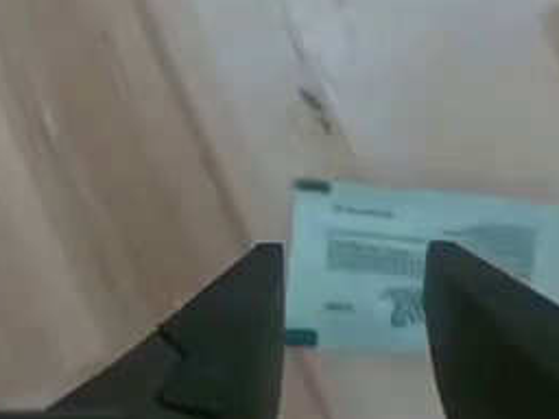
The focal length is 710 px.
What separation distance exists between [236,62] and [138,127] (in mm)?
24

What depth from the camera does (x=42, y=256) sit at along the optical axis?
5.72 inches

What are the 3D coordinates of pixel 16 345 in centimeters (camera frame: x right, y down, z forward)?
(-5.3, 2.7, 14.6)

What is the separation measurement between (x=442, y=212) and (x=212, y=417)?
100 mm

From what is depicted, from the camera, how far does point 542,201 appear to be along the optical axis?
153 mm

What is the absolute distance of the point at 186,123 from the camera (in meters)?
0.15

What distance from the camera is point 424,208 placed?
0.492ft

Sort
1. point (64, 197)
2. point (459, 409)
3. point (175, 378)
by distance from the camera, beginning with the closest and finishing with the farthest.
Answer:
point (175, 378), point (459, 409), point (64, 197)

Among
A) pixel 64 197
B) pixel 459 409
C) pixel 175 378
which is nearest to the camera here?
pixel 175 378

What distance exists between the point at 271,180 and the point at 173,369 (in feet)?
0.27

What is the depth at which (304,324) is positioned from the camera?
5.89 inches

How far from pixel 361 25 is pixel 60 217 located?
0.07 m

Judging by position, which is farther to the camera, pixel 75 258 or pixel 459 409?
pixel 75 258

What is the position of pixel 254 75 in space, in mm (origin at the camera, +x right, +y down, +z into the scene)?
(-5, -28, 147)

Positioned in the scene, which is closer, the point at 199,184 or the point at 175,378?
the point at 175,378

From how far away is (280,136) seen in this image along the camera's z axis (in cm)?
14.8

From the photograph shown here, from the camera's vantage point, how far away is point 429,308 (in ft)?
0.35

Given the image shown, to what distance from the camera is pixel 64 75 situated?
0.472 ft

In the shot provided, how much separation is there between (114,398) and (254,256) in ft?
0.14

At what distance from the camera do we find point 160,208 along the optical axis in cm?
14.7

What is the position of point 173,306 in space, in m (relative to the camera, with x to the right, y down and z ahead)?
(-0.022, 0.020, 0.148)

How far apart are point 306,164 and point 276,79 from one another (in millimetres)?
19
